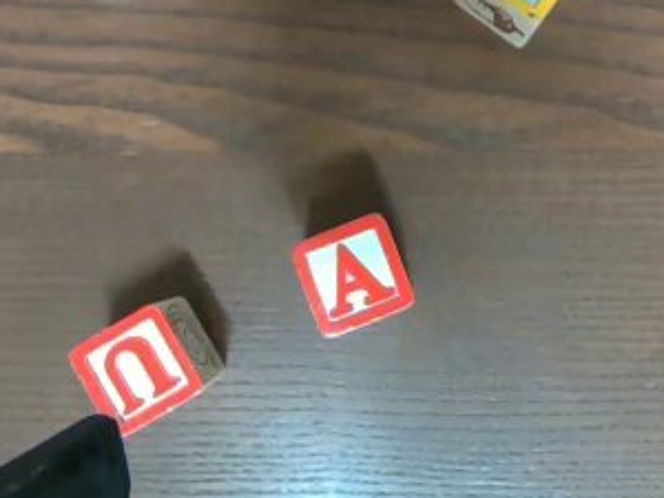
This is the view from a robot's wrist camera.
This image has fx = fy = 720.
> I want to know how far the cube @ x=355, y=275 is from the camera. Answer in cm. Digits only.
21.6
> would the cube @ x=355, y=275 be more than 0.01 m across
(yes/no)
Yes.
